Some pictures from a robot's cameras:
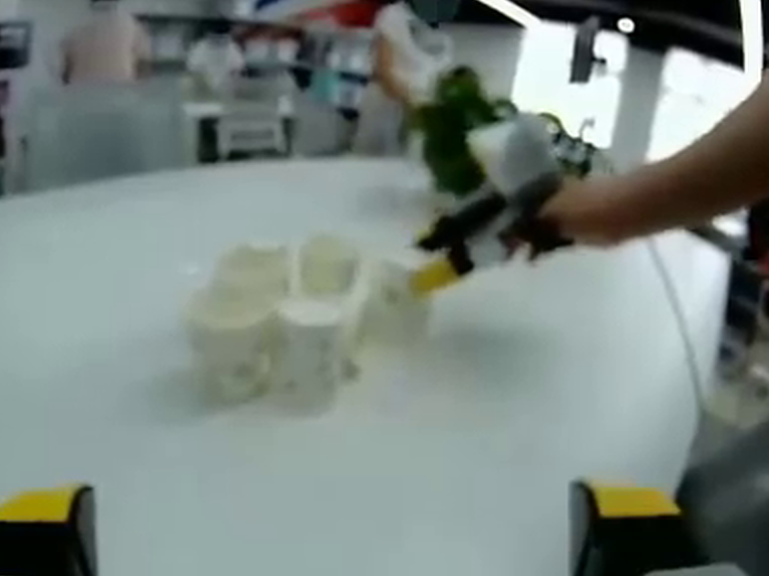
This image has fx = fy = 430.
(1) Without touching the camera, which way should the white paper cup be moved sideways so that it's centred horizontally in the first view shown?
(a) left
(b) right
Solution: (b)
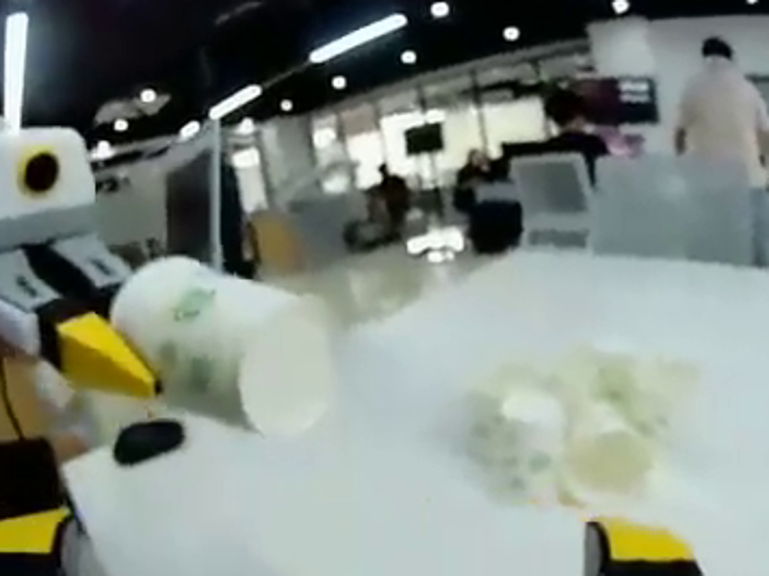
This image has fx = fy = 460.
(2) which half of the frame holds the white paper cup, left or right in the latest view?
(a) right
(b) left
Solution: (b)
